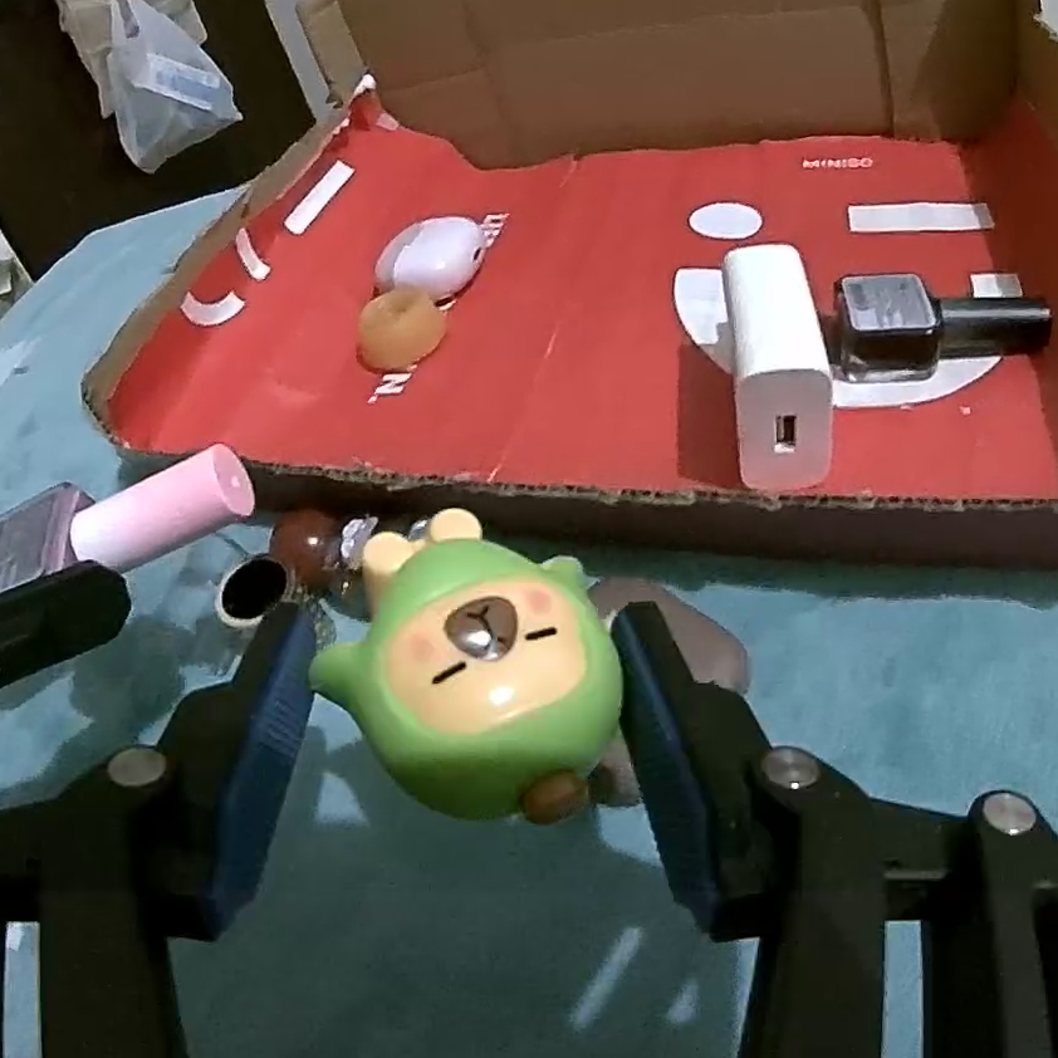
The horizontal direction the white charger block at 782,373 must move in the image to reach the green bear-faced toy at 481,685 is left.
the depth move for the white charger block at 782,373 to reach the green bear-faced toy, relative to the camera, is closer
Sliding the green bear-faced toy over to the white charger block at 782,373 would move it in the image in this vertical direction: up.
